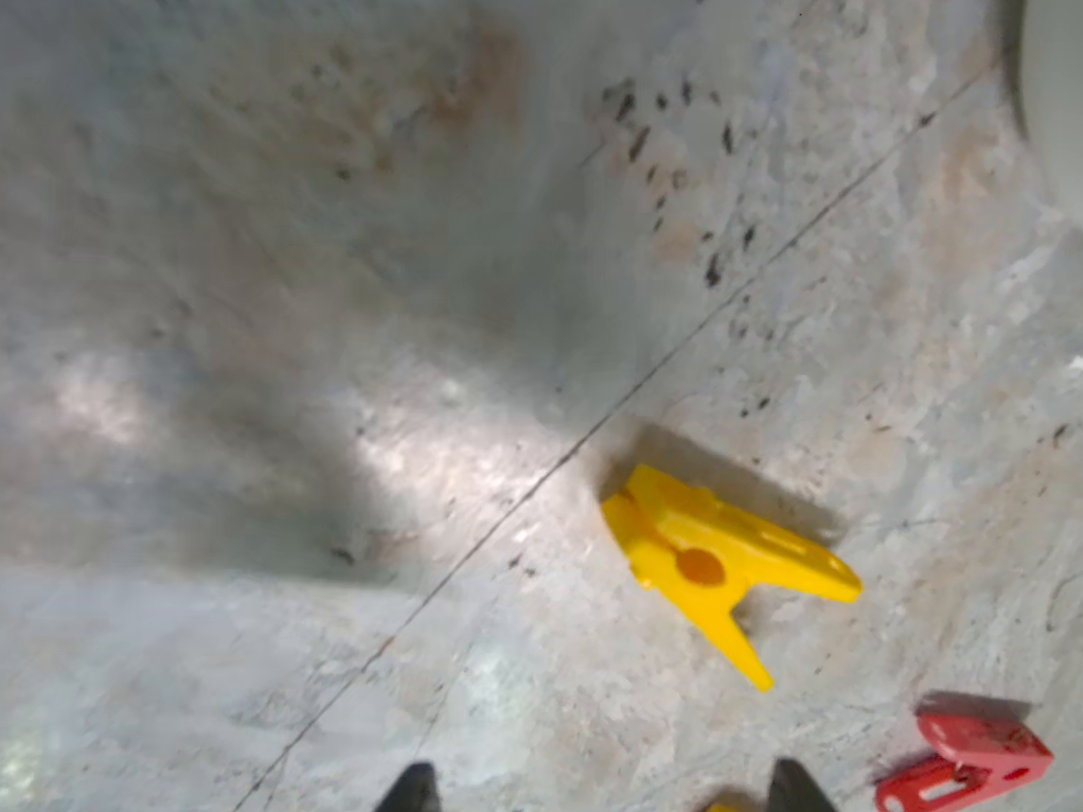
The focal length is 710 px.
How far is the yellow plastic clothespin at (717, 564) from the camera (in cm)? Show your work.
Physical size: about 1.9 cm
Edge pixels: (679, 608), (758, 518)
Size in the image = sqrt((758 - 679)^2 + (608 - 518)^2) = 120 px
Depth = focal length * physical size / size in the image = 710 * 1.9 / 120 = 11.2 cm
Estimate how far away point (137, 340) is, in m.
0.083
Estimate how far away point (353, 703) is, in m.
0.121
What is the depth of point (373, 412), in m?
0.098
